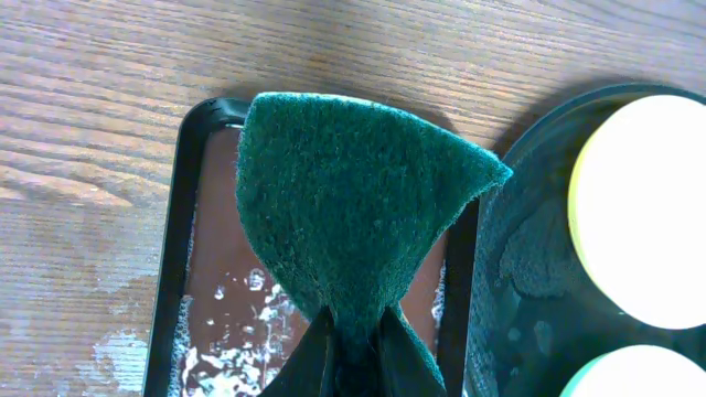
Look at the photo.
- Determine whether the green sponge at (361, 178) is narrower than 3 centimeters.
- nope
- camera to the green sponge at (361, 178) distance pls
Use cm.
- roughly 8.7 centimeters
